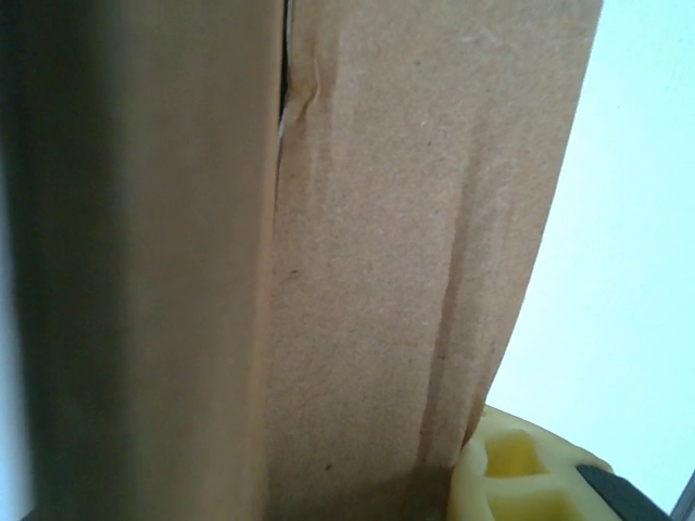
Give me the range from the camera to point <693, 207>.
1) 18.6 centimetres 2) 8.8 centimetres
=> 1
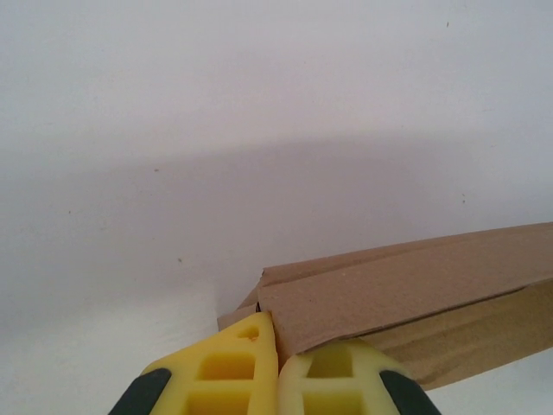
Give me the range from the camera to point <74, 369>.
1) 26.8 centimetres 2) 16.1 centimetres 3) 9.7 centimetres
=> 2
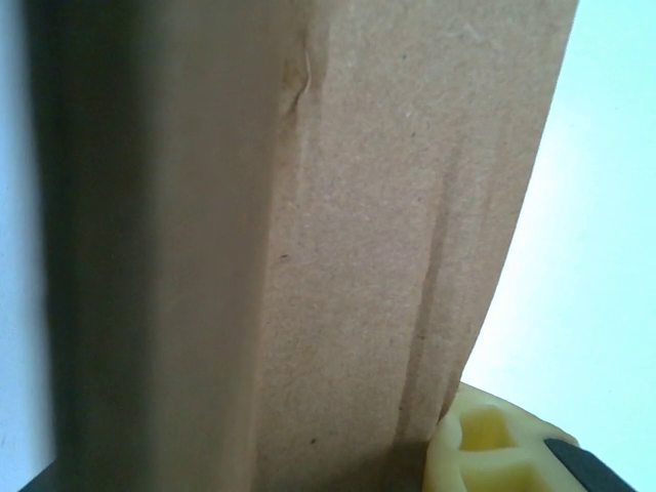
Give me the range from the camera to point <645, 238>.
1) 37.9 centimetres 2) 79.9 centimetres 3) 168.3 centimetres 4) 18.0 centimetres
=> 4
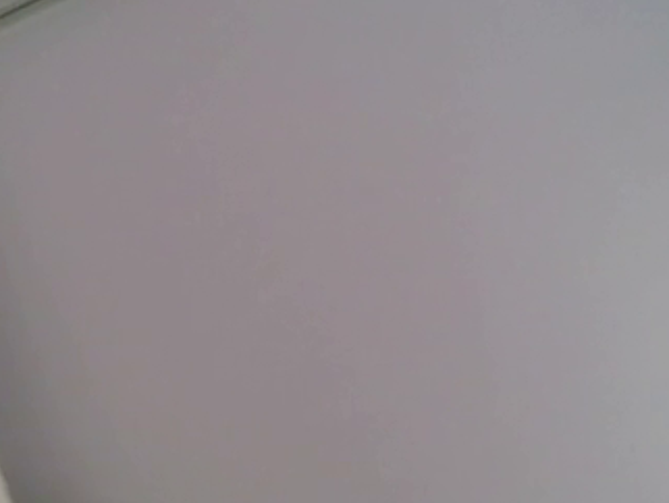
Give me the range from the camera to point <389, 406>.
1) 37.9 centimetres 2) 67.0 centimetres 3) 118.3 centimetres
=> 2
